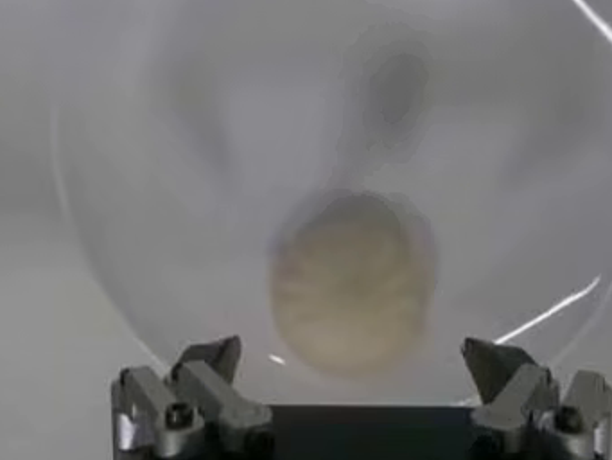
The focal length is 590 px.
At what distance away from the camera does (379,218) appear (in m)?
0.316

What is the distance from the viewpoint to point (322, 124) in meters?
0.311

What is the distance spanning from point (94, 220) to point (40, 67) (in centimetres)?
8.2

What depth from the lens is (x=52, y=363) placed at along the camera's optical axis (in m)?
0.317

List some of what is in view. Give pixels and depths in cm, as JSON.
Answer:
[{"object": "bun", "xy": [352, 283], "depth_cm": 31.8}]

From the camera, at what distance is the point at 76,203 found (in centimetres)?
30.8

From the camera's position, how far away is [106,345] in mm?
317

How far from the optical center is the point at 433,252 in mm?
319

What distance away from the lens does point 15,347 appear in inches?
12.41

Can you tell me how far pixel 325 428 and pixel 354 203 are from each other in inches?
6.82

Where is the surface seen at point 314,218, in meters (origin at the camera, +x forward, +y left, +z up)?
(0.314, -0.005, 0.006)

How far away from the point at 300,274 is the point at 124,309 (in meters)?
0.094

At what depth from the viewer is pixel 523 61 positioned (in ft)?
1.015

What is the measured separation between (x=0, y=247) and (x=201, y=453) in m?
0.216

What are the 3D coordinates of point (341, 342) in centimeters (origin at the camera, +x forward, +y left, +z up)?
(31.7, -2.0, -6.0)
